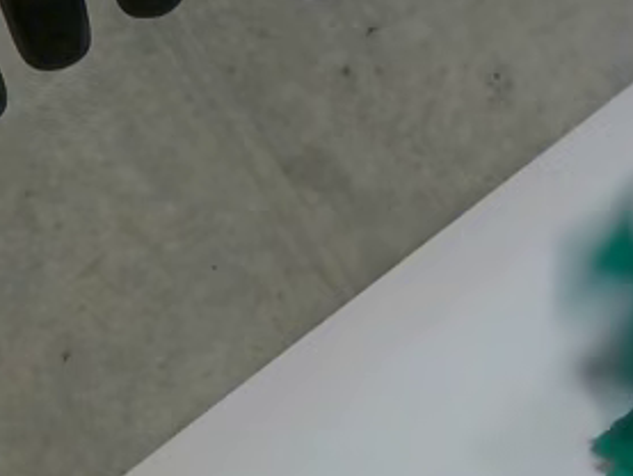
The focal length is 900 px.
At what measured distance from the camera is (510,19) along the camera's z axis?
2.562 feet

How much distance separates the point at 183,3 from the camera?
2.271 feet

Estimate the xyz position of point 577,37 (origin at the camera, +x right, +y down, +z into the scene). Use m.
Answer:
(0.228, -0.173, 0.802)

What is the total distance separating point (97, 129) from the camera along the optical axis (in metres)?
0.673

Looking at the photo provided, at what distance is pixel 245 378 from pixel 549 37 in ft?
1.288

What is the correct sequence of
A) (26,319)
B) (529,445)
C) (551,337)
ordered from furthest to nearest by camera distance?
(26,319) → (551,337) → (529,445)

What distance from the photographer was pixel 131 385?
68.2 cm

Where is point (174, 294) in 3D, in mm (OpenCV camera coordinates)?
(-109, 44, 692)

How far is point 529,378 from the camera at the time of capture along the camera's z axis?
41.6 cm

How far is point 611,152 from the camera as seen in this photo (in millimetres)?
663

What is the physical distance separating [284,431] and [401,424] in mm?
113

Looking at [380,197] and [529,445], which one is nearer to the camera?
[529,445]

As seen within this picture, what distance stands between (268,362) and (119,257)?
143 millimetres

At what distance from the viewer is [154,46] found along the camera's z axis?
68.6 cm

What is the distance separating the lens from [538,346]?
1.446 feet

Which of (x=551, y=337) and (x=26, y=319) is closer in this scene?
(x=551, y=337)

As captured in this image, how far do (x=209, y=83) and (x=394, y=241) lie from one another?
7.71 inches

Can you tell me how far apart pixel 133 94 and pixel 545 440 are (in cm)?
43.7

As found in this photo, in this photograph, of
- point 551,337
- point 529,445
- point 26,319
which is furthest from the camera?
point 26,319

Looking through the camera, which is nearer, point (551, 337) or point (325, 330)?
point (551, 337)

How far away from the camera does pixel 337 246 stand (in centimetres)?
73.4

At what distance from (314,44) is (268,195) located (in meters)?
0.124

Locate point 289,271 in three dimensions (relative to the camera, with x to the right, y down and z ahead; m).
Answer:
(-0.022, 0.028, 0.721)
